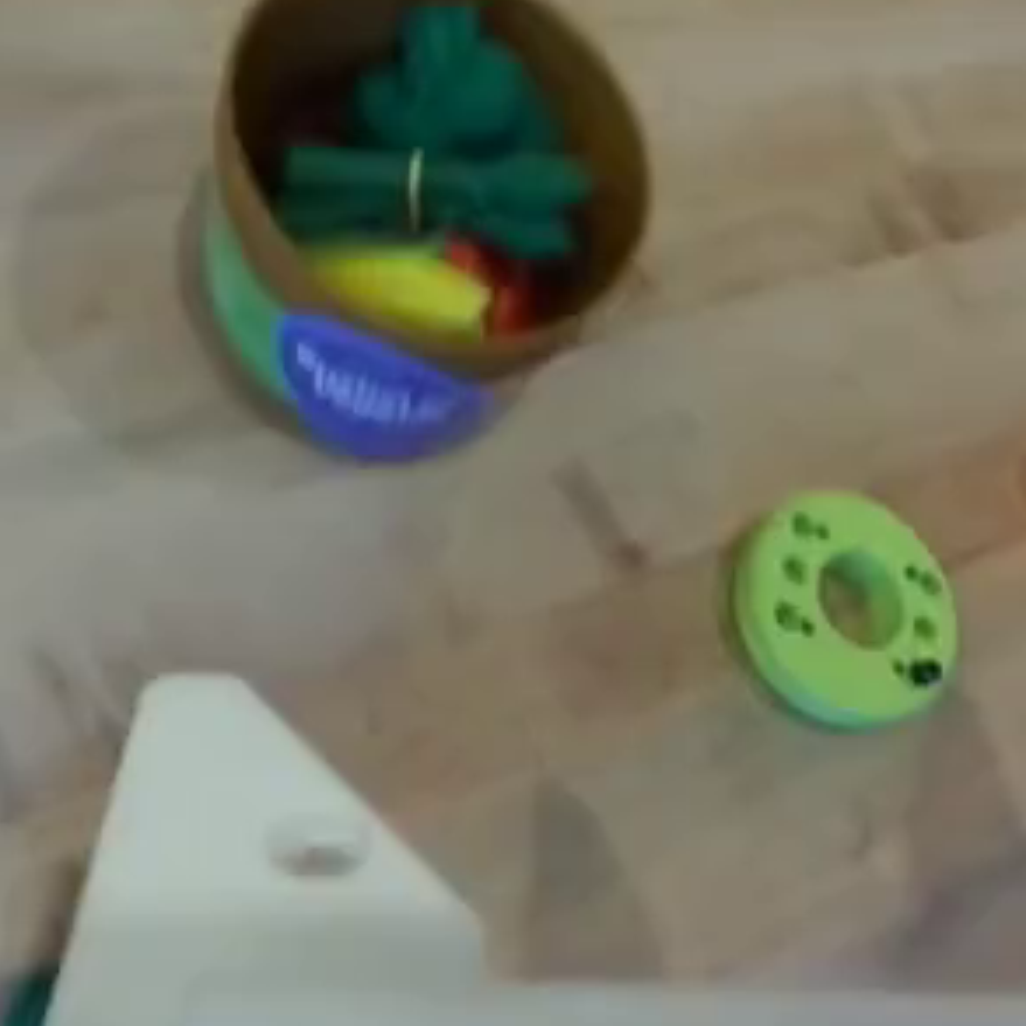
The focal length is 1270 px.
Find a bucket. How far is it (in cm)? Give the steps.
Position in the image: (390, 390)
Endpoints: (231, 354), (565, 20)
Size in the image = sqrt((565 - 231)**2 + (354 - 20)**2) = 472 px
Real size ~ 15.4 cm
Distance = focal length * real size / size in the image = 1270 * 15.4 / 472 = 41.4 cm
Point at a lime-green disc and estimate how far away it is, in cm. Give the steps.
Position in the image: (849, 618)
Endpoints: (770, 515), (915, 708)
Size in the image = sqrt((915 - 770)**2 + (708 - 515)**2) = 241 px
Real size ~ 8.8 cm
Distance = focal length * real size / size in the image = 1270 * 8.8 / 241 = 46.4 cm
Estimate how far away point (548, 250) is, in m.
0.399
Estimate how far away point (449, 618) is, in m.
0.439
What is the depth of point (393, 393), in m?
0.389
